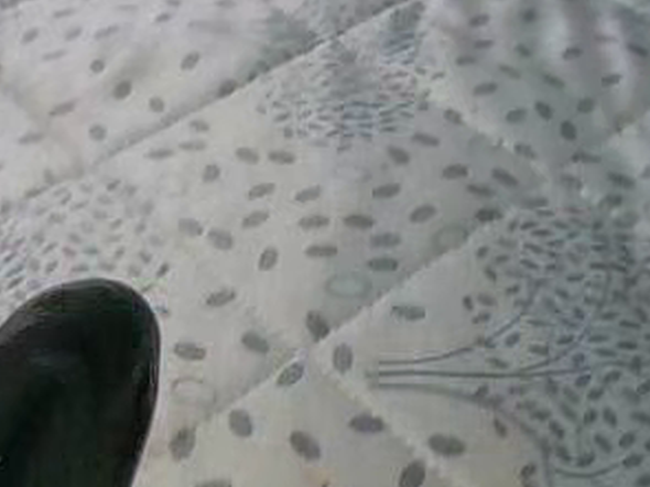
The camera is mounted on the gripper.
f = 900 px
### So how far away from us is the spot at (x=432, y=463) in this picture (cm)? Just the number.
20.5

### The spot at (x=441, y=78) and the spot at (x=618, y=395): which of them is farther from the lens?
spot at (x=441, y=78)

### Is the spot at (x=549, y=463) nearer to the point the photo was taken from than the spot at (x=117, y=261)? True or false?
true

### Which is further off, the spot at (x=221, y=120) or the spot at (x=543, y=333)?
spot at (x=221, y=120)

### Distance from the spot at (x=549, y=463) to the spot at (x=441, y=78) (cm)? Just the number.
15.1

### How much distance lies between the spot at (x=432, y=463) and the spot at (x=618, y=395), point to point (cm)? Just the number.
5.0

